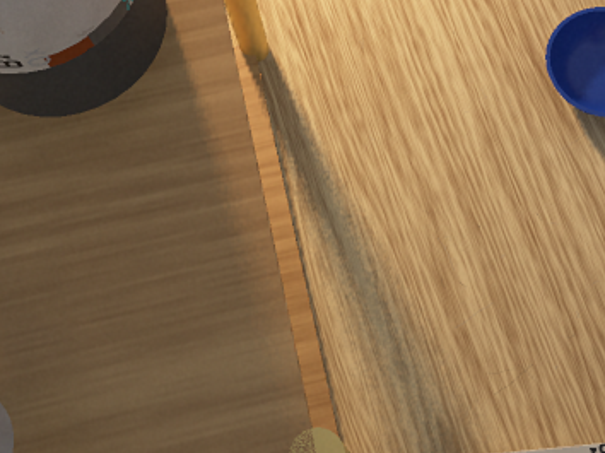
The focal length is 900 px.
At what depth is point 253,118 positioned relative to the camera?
2.038 ft

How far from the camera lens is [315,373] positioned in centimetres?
56.7

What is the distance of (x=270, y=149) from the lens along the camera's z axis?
613mm

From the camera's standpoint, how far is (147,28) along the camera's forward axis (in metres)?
0.364

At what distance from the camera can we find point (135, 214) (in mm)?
362

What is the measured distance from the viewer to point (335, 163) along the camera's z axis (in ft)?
2.024

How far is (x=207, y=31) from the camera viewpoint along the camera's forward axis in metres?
0.383
